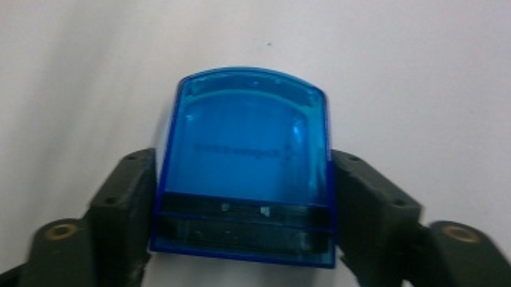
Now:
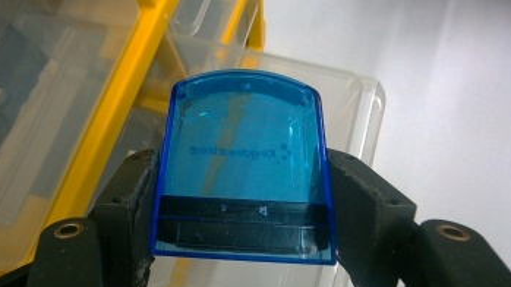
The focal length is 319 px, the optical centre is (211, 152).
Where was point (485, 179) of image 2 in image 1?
[424, 2]
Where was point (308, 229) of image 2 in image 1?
moved
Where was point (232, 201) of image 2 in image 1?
moved
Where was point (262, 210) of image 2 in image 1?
moved
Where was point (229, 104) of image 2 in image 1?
moved
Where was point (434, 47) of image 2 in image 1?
out of view
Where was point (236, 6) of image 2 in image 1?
out of view
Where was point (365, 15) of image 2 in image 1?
out of view
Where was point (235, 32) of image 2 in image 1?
out of view
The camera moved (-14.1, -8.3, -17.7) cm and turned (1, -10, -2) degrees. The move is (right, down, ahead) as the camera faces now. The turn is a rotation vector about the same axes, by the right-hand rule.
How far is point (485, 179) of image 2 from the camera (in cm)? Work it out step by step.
In image 1: (424, 2)
Lens distortion: small
Corrected for the turn = (424, 2) rotated by (-1, 10, 2) degrees = (520, -4)
Parallax in y = -4 - 179 = -183 px
Pixels from centre = -4 - 152 = -156 px
Depth = (focal length × move down - pixels from centre × move ahead) / parallax = (319 × (-8.3) - (-156) × (-17.7)) / (-183) = (-2647.7 - 2761.2) / (-183) = -5408.9 / (-183) = 29.6 cm
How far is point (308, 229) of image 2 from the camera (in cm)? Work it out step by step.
In image 1: it moved, so can't triangulate
Depth by eye ≈ 8.0 cm
